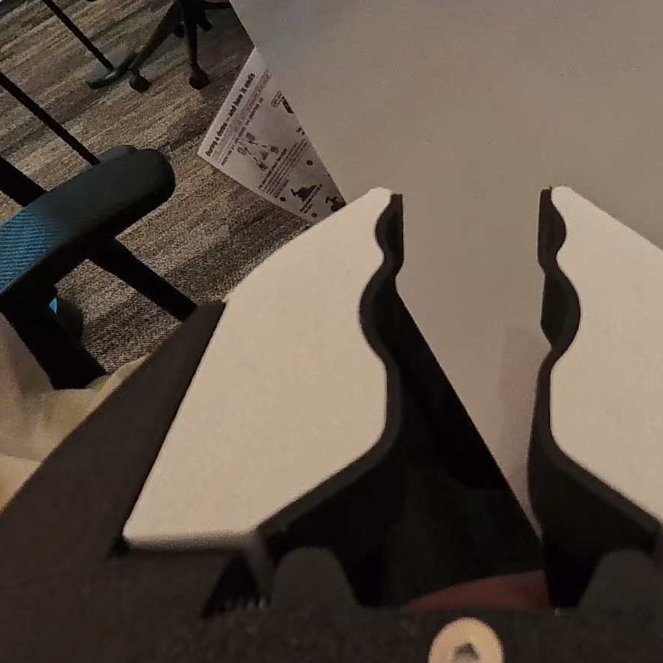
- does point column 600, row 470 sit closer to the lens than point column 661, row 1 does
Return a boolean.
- True
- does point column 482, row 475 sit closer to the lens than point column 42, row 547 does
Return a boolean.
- False
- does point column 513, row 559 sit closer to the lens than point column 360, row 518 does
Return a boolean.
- False
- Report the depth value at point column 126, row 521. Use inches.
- 2.9 inches
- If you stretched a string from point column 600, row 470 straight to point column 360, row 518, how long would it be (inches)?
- 1.1 inches
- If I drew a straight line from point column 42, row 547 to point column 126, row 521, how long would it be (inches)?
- 0.3 inches
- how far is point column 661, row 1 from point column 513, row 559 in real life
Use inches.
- 10.2 inches
